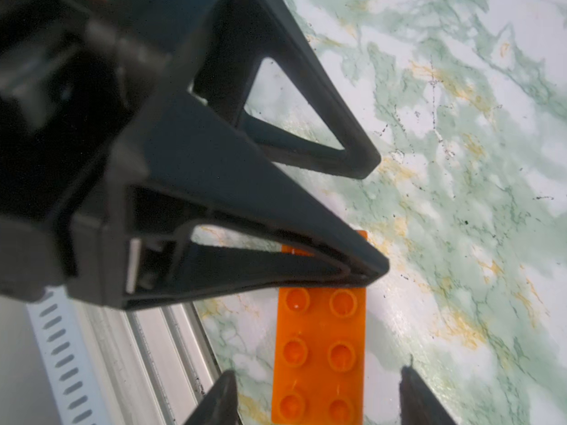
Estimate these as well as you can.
Find the depth of pixel (63, 368).
27.0 cm

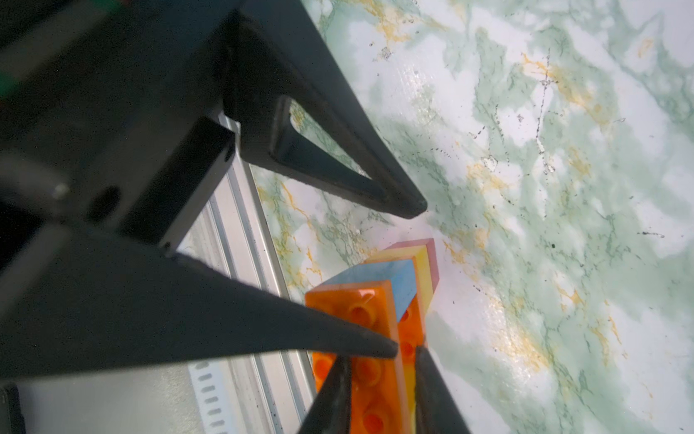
Find the depth of pixel (686, 315).
16.3 cm

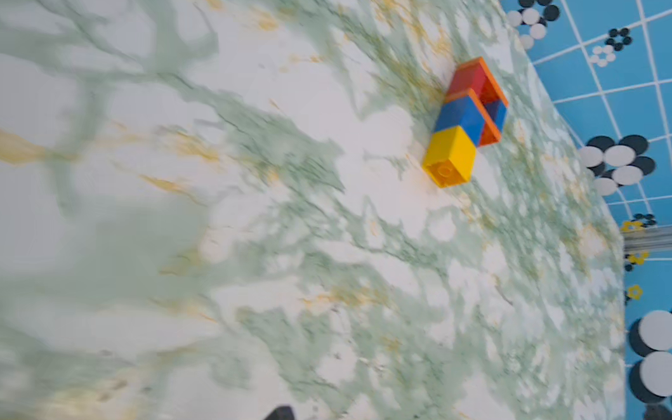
Find the depth of pixel (496, 289).
43.7 cm

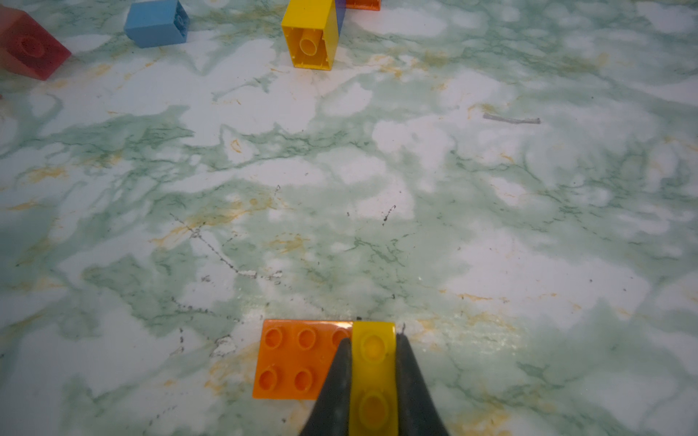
Find the depth of pixel (221, 219).
15.5 cm

